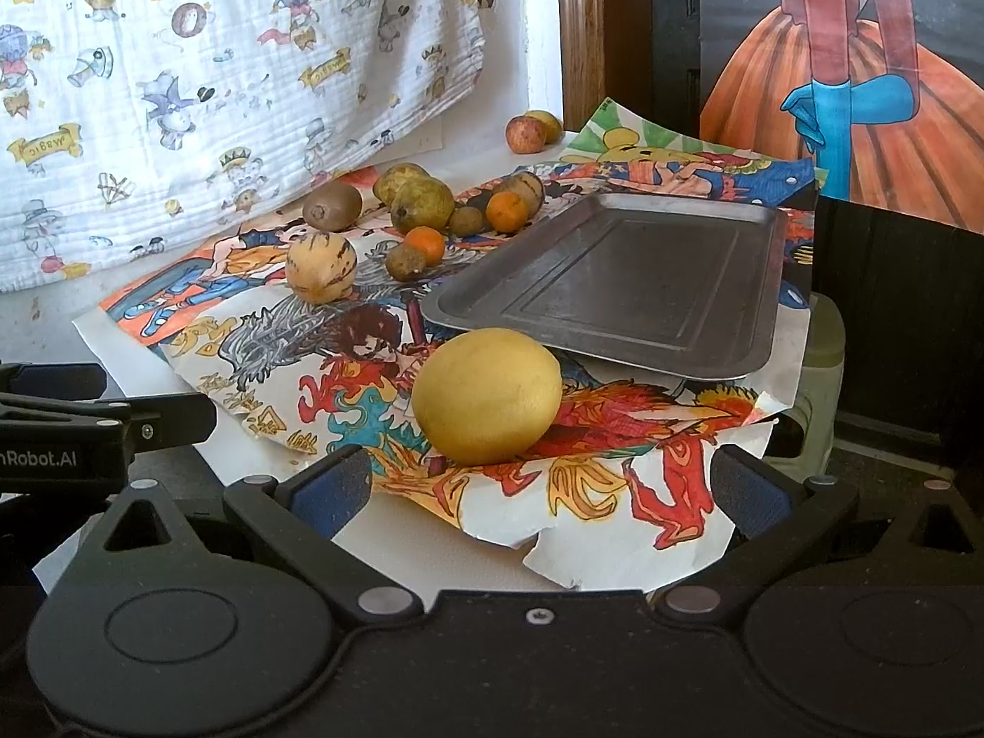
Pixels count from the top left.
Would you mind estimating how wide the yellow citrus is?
Something like 56 millimetres.
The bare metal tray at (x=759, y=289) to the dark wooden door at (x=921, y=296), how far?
788 millimetres or so.
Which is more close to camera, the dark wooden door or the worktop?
The worktop is the nearer one.
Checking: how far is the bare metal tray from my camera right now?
Looks like 315 millimetres.
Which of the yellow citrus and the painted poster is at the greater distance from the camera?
The painted poster is further away.
